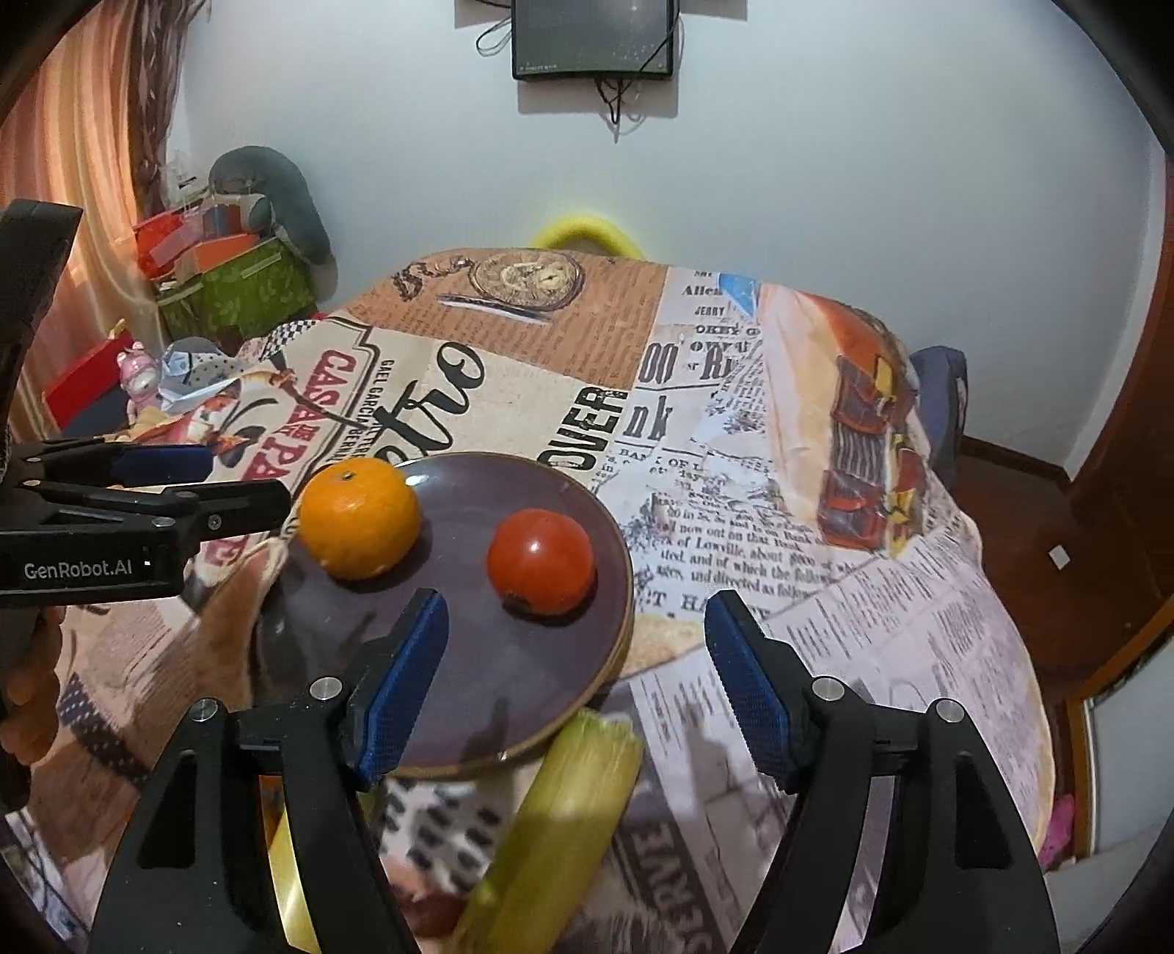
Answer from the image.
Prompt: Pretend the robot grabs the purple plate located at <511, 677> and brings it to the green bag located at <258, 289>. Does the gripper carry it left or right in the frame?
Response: left

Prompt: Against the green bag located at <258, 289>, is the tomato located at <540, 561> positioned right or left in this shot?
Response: right

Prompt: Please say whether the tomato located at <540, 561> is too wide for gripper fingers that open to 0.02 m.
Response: yep

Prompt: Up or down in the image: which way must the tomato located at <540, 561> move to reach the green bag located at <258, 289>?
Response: up

